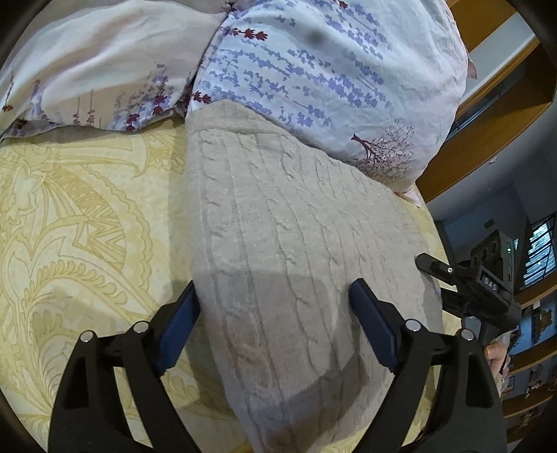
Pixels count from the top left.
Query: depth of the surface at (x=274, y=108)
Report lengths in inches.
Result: It's 6.0 inches away.
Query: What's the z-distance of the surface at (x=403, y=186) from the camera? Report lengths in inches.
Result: Estimated at 12.1 inches.
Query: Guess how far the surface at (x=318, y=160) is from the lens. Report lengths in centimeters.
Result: 17.3 centimeters or so.
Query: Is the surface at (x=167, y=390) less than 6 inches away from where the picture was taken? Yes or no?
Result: yes
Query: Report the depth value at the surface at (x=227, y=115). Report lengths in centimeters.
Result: Approximately 14.1 centimeters.
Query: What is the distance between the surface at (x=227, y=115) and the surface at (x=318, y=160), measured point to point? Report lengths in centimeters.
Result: Roughly 8.3 centimeters.
